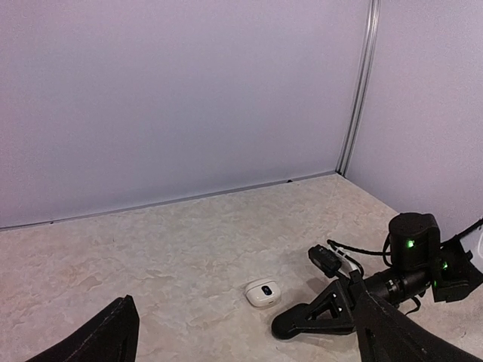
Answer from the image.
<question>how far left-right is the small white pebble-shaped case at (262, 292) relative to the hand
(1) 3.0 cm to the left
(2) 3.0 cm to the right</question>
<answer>(2) 3.0 cm to the right</answer>
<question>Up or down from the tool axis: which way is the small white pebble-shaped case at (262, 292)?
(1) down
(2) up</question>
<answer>(1) down</answer>
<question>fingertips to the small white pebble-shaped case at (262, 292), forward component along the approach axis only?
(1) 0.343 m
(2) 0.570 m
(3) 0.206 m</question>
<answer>(3) 0.206 m</answer>
